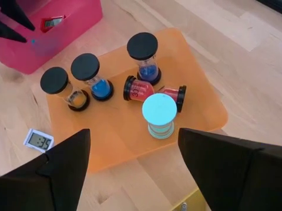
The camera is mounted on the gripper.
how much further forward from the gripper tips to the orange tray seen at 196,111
20.9cm.

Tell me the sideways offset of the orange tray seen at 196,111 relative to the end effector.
Right: 12.4cm.

